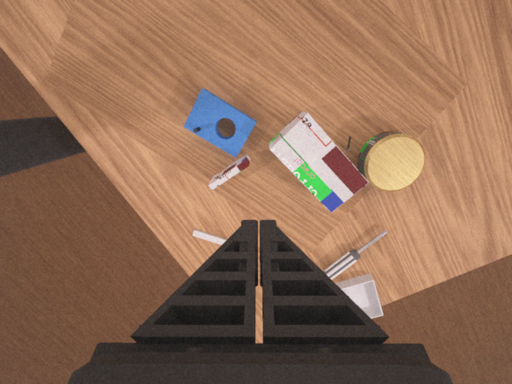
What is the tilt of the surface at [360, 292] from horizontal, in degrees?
0°
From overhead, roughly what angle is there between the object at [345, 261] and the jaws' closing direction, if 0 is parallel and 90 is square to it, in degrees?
46°
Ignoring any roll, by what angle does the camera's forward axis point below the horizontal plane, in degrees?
70°
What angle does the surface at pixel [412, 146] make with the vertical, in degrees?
90°
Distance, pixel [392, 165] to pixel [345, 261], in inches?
7.0 inches
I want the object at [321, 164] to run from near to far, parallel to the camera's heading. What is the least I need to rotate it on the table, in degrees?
48°
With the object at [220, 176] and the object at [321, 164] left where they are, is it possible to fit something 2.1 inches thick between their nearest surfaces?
Nope
